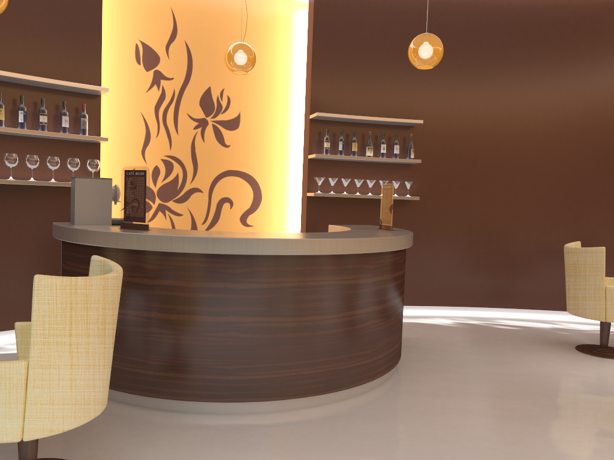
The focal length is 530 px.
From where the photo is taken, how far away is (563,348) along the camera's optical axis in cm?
510

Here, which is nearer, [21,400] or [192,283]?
[21,400]

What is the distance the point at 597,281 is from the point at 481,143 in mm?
2264

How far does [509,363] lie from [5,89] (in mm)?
4874

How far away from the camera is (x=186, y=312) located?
3198 millimetres

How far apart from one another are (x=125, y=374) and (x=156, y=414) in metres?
0.33

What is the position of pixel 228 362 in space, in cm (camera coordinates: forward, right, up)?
(322, -48, -80)

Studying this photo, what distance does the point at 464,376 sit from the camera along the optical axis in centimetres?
416

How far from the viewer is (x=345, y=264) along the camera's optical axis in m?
3.44

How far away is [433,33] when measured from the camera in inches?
245

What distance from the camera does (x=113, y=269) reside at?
2468 millimetres

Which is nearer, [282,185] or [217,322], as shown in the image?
[217,322]

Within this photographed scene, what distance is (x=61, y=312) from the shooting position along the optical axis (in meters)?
2.08

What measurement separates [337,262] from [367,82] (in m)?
3.36

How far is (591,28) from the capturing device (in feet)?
20.3

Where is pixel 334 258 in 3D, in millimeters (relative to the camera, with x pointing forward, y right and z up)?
(3391, 174, -182)

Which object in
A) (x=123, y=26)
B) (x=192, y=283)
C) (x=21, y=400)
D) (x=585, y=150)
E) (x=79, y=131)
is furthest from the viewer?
(x=585, y=150)

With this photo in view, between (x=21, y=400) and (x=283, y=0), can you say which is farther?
(x=283, y=0)

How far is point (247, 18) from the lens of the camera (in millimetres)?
6360

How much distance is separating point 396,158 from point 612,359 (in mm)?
2938

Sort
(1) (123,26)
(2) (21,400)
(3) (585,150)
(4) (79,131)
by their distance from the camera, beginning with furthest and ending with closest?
(3) (585,150) → (1) (123,26) → (4) (79,131) → (2) (21,400)

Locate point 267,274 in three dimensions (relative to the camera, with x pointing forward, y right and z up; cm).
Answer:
(322, -24, -27)

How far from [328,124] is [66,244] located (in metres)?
3.29
